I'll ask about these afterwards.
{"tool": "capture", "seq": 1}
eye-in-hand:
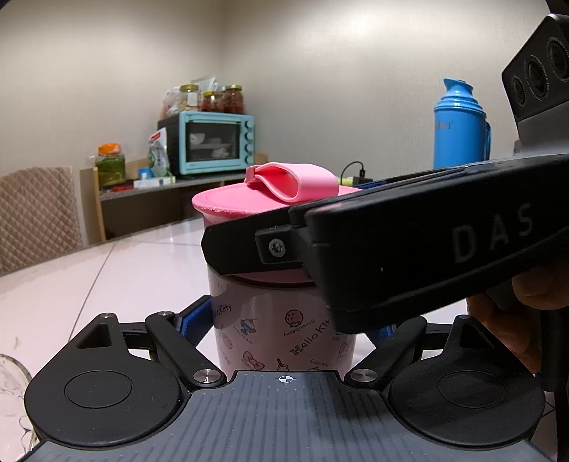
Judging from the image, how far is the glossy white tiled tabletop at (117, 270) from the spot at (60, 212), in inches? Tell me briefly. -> Around 30.9 in, point to point.
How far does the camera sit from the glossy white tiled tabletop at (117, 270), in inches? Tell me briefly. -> Estimated at 13.7 in.
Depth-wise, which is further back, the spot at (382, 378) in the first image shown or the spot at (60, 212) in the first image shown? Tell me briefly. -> The spot at (60, 212) in the first image shown sits farther back.
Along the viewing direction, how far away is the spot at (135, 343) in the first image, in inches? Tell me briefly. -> Roughly 3.2 in.
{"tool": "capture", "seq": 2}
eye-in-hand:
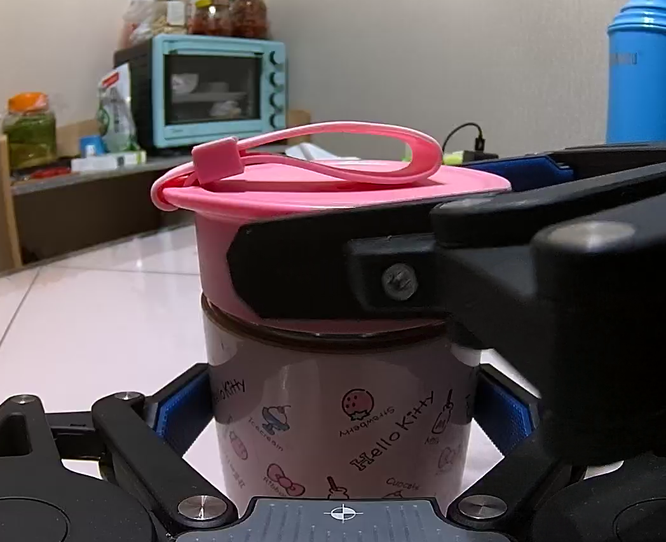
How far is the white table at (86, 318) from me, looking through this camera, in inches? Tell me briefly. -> Approximately 14.2 in.
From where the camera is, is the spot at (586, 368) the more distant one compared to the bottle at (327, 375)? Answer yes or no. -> No
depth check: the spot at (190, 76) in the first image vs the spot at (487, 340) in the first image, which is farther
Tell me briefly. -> The spot at (190, 76) in the first image is further away.
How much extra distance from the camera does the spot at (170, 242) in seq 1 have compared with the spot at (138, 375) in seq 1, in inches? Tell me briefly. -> I'd say 16.6 in.
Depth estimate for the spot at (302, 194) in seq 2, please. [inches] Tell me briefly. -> Somewhere near 4.3 in.
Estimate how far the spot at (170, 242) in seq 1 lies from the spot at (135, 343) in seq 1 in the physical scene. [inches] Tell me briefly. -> That's roughly 16.9 in.
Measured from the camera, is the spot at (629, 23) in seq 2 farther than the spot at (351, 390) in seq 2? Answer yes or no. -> Yes
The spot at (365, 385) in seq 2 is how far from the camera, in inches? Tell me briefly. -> The spot at (365, 385) in seq 2 sits about 3.9 in away.
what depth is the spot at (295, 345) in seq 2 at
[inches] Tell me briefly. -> About 3.9 in.
